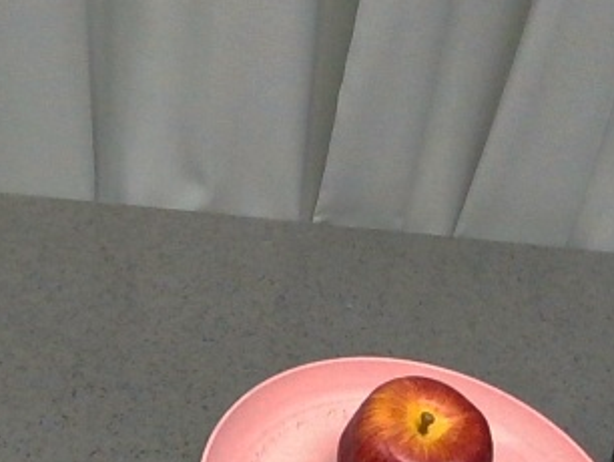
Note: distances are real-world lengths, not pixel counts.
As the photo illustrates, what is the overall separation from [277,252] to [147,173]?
0.488 feet

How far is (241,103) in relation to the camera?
0.689 meters

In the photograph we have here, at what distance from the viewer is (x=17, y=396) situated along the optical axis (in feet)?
1.623

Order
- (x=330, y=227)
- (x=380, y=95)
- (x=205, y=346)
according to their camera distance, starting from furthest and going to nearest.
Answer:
(x=330, y=227) > (x=380, y=95) > (x=205, y=346)

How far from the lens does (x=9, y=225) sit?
0.678 m

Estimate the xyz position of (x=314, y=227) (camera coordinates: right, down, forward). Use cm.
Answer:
(0.5, -0.2, 73.3)

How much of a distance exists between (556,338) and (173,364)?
0.293 meters

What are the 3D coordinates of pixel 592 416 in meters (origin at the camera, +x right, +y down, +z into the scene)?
(0.190, 0.125, 0.556)

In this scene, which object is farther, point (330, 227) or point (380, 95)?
point (330, 227)

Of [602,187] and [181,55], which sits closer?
[181,55]

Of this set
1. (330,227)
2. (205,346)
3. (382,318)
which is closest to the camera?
(205,346)

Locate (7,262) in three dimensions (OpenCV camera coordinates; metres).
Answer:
(-0.244, 0.025, 0.628)

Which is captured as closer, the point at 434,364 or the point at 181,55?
the point at 434,364

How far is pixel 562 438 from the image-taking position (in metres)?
0.482

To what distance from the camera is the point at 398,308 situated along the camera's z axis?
0.637 m

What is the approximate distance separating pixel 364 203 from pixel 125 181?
22.0 cm

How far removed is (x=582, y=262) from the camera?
2.422 ft

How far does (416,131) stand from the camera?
69.9 centimetres

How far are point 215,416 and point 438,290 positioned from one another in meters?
0.242

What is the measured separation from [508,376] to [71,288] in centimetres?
33.0

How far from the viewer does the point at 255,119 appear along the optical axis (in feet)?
2.282

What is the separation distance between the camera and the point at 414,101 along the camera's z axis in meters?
0.684

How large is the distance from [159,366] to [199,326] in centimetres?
5.5
